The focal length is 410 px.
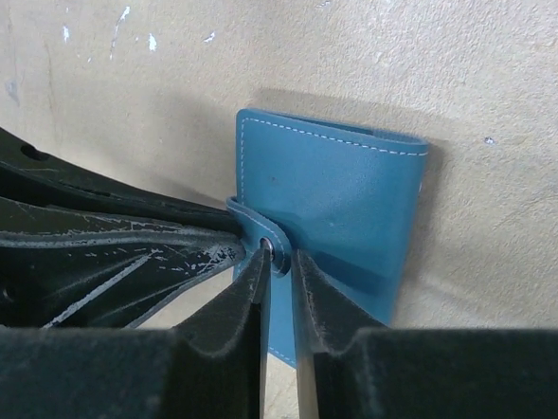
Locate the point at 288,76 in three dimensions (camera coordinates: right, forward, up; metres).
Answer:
(0.004, 0.158, 0.051)

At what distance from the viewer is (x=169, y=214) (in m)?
0.16

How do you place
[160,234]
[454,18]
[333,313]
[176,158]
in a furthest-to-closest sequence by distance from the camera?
[176,158]
[160,234]
[454,18]
[333,313]

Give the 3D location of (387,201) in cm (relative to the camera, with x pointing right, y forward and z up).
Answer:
(3.6, 13.4, 0.3)

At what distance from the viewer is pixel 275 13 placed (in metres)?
0.15

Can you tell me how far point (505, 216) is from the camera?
0.423ft

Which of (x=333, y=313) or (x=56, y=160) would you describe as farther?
(x=56, y=160)

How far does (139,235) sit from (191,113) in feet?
0.25

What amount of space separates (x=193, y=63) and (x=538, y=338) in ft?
0.58

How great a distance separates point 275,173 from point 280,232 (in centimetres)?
2.3

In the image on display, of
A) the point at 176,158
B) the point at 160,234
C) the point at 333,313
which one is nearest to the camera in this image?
the point at 333,313

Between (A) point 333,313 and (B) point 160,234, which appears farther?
(B) point 160,234

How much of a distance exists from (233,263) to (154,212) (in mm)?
36

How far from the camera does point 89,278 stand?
5.78 inches

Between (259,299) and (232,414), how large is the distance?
38 millimetres

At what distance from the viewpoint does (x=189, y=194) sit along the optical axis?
0.692 ft

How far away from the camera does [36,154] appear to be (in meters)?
0.15

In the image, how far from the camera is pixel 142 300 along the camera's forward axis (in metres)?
0.16

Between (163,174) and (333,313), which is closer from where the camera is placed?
(333,313)

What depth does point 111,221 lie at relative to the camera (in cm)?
13.8

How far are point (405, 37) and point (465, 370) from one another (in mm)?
122

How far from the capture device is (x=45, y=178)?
139 mm

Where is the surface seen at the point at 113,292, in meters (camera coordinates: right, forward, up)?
(-0.062, 0.155, -0.031)
